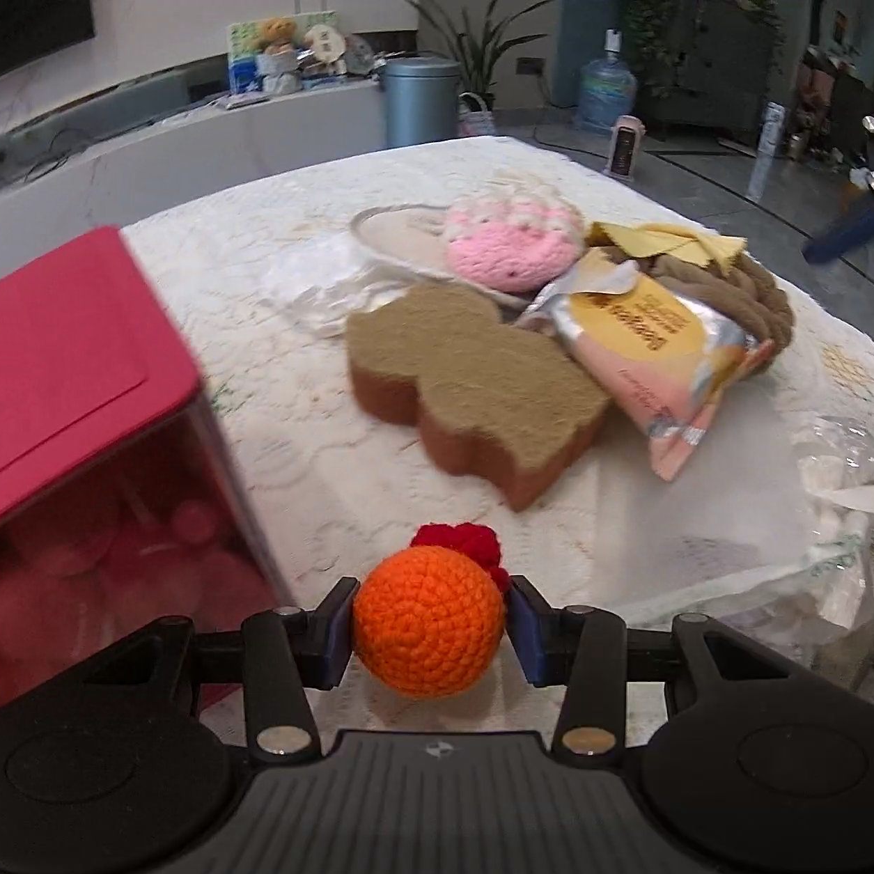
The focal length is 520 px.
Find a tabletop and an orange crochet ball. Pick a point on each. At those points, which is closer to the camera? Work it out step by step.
Tabletop: pixel (311, 446), depth ≈ 23.2 cm
Orange crochet ball: pixel (428, 629), depth ≈ 11.8 cm
Depths: 11.8 < 23.2
Answer: orange crochet ball
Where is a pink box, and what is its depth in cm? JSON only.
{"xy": [28, 411], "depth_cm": 8.0}
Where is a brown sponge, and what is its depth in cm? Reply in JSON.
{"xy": [477, 376], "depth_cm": 21.7}
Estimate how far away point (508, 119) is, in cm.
209.0
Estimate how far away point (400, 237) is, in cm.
30.1
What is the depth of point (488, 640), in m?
0.123
